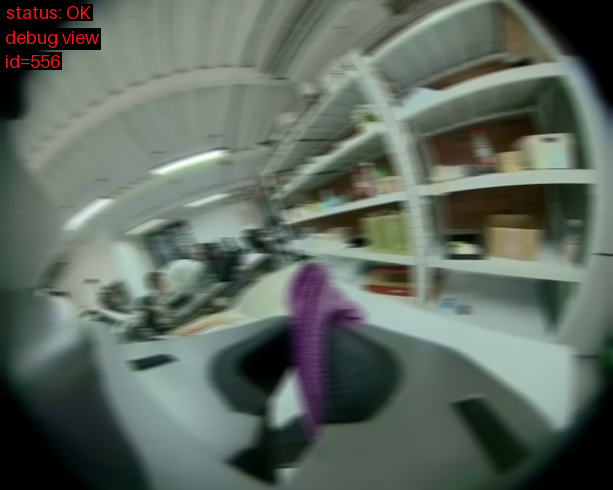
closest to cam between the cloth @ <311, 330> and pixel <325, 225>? The cloth @ <311, 330>
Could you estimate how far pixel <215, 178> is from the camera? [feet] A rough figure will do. 12 feet
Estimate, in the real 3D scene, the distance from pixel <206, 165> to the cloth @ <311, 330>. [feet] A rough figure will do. 13 feet
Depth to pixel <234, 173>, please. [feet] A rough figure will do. 12 feet
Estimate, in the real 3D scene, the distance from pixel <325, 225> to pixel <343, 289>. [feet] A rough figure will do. 7 feet
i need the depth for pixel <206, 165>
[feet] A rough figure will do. 9 feet
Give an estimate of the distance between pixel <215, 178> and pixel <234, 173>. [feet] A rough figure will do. 2 feet
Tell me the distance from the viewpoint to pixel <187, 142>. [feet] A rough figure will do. 6 feet
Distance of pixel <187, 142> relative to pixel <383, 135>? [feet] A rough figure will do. 9 feet
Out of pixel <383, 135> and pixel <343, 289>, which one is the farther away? Pixel <383, 135>
